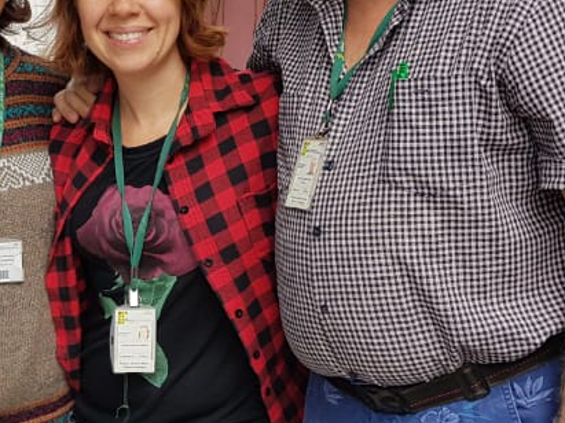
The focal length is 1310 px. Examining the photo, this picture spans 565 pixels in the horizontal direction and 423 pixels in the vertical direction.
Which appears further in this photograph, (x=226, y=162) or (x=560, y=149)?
(x=226, y=162)

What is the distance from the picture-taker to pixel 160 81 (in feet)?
6.53

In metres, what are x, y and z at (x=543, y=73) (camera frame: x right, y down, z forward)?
(0.31, -0.16, 1.58)

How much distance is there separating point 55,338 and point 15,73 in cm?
43

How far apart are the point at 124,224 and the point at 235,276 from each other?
0.18 m

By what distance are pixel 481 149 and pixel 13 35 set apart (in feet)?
3.15

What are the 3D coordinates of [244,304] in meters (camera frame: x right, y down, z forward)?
(-0.06, 0.13, 1.90)

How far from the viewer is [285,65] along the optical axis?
6.34ft

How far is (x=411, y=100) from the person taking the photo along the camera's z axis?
64.8 inches

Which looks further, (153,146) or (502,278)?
(153,146)

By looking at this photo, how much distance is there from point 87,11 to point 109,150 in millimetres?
214

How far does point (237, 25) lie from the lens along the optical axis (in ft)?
52.8

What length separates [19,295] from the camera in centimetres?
196

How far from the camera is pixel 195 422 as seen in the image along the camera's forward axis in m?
1.93

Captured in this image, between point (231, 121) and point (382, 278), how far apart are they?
16.4 inches

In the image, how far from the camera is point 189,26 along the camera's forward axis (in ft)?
6.55

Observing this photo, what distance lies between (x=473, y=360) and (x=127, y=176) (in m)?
0.60

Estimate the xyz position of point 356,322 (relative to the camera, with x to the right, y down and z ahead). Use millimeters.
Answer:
(94, 142, 1702)

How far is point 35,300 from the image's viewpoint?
1976 millimetres

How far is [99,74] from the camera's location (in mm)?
2023
